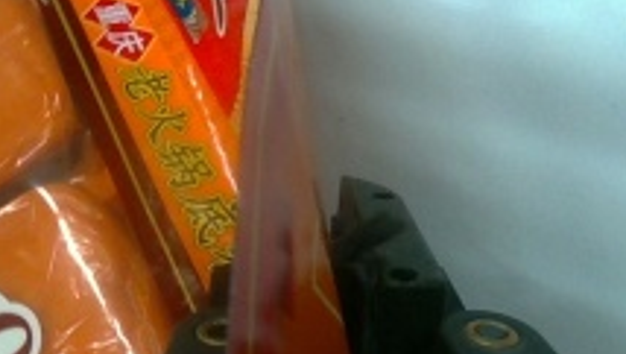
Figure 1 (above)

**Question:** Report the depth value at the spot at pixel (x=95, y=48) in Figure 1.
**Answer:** Approx. 13.6 cm.

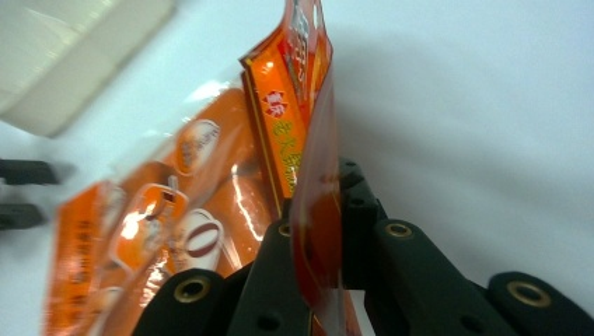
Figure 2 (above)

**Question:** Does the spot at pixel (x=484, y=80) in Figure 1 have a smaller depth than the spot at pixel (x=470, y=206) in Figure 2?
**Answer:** Yes.

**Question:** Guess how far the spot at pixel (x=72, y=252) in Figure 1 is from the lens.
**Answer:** Approx. 10.7 cm.

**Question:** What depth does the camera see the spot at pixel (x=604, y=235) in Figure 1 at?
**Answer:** Approx. 11.2 cm.

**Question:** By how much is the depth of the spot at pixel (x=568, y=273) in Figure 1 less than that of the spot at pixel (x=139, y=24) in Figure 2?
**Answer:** 22.0 cm.

